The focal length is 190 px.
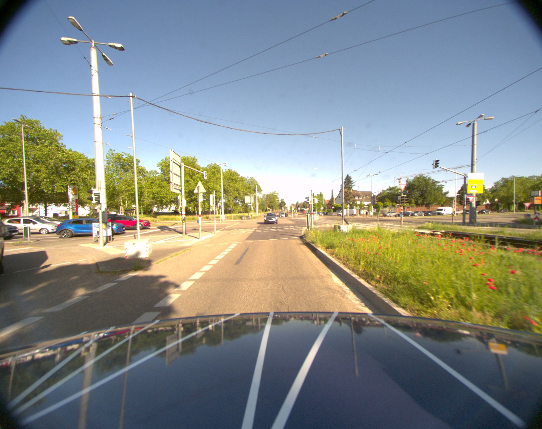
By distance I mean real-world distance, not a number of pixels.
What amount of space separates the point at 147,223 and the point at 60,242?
25.2 ft

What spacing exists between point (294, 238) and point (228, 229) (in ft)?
32.5

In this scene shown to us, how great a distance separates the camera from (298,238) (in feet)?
39.6

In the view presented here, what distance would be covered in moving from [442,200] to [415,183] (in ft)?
52.1

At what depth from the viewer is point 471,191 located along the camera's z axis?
2291 centimetres

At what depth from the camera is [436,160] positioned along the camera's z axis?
19.6 meters

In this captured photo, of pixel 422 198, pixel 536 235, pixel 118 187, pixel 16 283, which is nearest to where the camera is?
pixel 16 283

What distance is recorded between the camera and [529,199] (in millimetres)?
34791

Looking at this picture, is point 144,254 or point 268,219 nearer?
point 144,254

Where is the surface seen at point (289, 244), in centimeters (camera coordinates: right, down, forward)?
(94, 149, 1008)

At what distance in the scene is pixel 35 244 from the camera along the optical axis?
40.4 feet

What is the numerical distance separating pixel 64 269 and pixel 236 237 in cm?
840

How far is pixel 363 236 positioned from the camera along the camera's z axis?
9156 millimetres

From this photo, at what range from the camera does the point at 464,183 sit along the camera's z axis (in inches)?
914

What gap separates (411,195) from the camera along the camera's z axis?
70039mm

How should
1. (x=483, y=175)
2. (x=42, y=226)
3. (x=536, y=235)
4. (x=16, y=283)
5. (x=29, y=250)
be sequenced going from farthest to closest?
1. (x=483, y=175)
2. (x=42, y=226)
3. (x=29, y=250)
4. (x=536, y=235)
5. (x=16, y=283)

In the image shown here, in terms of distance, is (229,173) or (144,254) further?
(229,173)

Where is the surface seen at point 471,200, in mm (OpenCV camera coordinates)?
(24079, -1907, 22977)

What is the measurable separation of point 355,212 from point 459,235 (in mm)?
52160

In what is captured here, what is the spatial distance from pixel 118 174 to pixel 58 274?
44.6 meters

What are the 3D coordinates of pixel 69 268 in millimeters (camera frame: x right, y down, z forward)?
(-7161, 1820, 6717)

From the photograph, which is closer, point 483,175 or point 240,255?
point 240,255

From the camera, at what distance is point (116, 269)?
6.13 m
